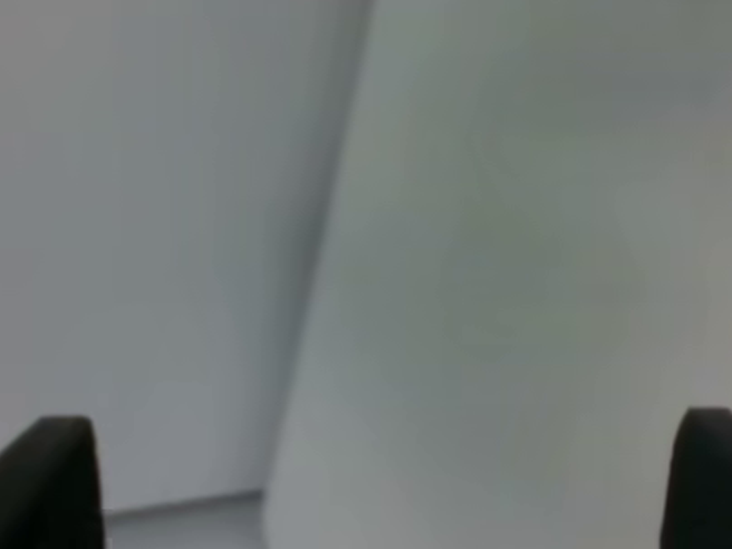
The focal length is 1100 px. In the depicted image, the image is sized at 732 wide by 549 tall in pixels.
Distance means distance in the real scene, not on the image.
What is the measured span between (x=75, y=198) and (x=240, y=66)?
12.2cm

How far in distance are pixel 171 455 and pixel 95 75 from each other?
27.9cm

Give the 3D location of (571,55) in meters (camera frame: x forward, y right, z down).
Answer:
(0.506, 0.095, -0.101)

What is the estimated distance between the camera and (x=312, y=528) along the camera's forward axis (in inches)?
28.89

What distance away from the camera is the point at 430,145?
608 mm

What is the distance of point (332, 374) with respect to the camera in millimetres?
708

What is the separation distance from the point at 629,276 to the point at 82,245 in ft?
1.048

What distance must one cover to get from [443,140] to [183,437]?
0.289 m

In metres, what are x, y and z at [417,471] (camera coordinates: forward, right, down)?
(0.625, 0.029, 0.111)

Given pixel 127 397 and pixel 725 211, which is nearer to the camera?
pixel 725 211

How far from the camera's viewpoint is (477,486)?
1.897 feet

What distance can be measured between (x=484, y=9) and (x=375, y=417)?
249mm

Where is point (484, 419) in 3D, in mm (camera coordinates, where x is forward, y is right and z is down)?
(570, 61, 74)

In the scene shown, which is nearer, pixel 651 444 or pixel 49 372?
pixel 651 444

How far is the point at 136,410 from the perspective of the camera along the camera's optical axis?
714 millimetres

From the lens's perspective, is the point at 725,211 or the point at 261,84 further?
the point at 261,84

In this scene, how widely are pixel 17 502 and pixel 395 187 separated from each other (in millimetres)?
544

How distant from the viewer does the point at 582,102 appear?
501 millimetres

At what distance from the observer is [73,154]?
605 mm

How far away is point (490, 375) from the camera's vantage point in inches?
22.22

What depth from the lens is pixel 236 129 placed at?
659mm
